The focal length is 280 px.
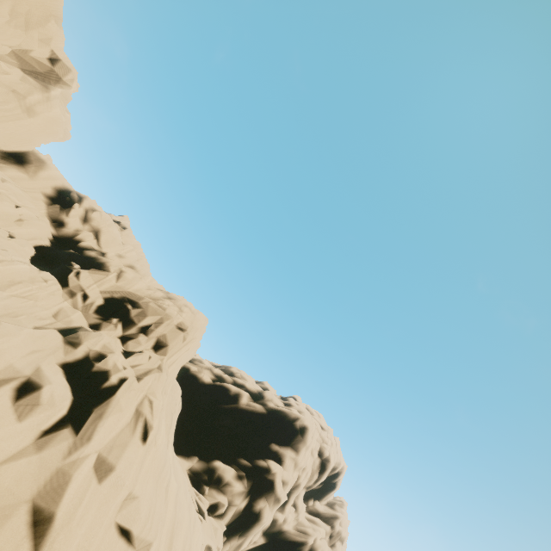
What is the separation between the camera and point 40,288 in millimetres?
14859

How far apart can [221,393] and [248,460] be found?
6556mm

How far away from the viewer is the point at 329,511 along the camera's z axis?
34.2 m

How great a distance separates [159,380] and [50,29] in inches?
876

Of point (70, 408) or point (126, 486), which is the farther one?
point (70, 408)

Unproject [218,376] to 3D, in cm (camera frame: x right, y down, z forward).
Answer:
(-641, 1133, 3084)

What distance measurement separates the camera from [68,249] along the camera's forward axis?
22.2m

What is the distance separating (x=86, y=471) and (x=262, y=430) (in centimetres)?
2145

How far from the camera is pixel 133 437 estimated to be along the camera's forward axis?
34.4 feet

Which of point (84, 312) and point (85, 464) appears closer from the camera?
point (85, 464)

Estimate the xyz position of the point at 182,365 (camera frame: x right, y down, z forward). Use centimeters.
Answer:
(-971, 943, 2889)

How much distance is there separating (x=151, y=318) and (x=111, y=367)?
6680 millimetres

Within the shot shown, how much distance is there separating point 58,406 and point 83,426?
1.10 meters

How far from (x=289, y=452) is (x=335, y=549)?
48.9 feet

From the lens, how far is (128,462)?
9.58 meters

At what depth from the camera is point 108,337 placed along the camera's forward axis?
15547 mm

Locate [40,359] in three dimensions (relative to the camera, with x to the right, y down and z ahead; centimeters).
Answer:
(-918, 328, 1078)

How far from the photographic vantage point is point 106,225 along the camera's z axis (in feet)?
88.3

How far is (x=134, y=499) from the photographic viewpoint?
364 inches

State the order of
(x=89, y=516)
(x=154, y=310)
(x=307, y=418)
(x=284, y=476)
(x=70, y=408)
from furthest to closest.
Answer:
1. (x=307, y=418)
2. (x=284, y=476)
3. (x=154, y=310)
4. (x=70, y=408)
5. (x=89, y=516)

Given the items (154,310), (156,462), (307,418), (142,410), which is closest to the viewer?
(156,462)

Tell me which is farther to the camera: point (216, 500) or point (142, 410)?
point (216, 500)

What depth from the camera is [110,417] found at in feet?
33.9
